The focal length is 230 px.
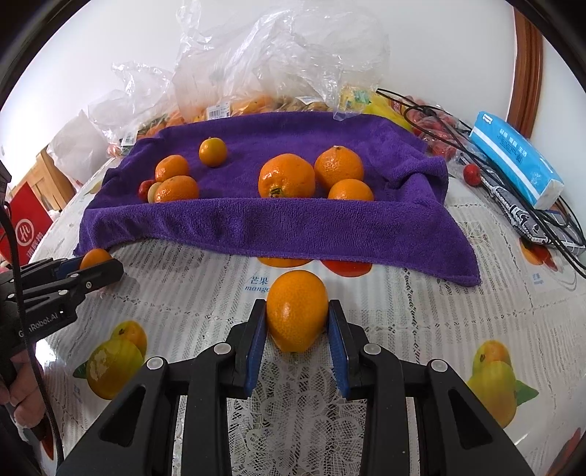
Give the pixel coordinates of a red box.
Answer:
[28,227]

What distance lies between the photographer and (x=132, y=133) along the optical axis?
0.295m

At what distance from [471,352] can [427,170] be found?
13.6 cm

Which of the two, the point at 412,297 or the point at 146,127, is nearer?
the point at 412,297

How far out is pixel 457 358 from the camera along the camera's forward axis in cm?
9.7

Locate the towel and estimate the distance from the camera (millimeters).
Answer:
(293,227), 140 millimeters

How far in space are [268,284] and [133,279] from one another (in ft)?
0.377

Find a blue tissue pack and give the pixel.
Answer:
(512,161)

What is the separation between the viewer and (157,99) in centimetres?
22.5

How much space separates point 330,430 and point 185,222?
0.520 ft

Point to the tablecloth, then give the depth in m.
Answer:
(183,304), 0.134 m

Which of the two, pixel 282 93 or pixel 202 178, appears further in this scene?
pixel 282 93

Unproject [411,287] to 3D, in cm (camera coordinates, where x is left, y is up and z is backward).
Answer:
(-7.5, -2.5, -13.3)

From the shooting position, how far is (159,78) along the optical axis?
213 mm

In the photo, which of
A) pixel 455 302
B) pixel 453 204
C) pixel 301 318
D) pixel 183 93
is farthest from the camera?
pixel 183 93

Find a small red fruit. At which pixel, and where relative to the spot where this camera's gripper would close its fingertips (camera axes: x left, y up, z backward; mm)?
(472, 174), offset (-212, 128, -74)

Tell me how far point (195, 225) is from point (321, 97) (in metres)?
0.294

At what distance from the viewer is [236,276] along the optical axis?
147 mm

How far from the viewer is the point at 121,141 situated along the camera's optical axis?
30.0 centimetres

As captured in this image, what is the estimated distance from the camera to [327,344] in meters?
0.114

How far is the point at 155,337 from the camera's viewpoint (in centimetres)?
11.6

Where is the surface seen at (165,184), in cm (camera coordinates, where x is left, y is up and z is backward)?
(11.6, 5.7, -16.8)
